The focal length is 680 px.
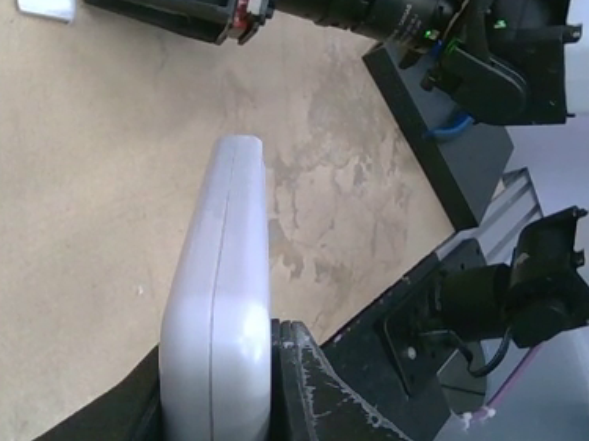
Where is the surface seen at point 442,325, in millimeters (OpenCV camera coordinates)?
(123, 88, 568)

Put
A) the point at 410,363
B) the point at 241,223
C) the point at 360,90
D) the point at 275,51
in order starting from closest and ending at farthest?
the point at 241,223 < the point at 275,51 < the point at 410,363 < the point at 360,90

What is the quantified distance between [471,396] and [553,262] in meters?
0.177

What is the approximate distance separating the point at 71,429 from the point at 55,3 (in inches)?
13.23

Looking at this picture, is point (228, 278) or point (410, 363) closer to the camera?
point (228, 278)

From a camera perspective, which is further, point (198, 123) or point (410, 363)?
point (410, 363)

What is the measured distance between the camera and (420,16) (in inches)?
15.32

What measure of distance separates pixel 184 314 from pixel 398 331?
463 mm

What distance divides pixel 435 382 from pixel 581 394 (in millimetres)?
341

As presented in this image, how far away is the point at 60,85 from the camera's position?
0.365 meters

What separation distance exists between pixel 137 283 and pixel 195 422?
28.9 cm

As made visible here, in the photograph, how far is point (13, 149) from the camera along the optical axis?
0.336 metres

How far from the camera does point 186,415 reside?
0.097 metres

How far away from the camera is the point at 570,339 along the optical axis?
2.716ft

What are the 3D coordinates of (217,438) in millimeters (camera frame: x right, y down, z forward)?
(-11, 32, 98)

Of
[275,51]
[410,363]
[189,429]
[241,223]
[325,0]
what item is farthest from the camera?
[410,363]

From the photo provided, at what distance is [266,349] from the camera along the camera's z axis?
10.0cm

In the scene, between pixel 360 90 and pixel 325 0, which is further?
pixel 360 90

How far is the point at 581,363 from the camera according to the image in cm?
83.9

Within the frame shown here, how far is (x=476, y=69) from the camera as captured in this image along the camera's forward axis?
1.237ft

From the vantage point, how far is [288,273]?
0.473m

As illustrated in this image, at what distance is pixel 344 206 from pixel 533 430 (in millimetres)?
342

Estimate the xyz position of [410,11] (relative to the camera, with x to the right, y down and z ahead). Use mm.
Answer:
(66, -120, 388)
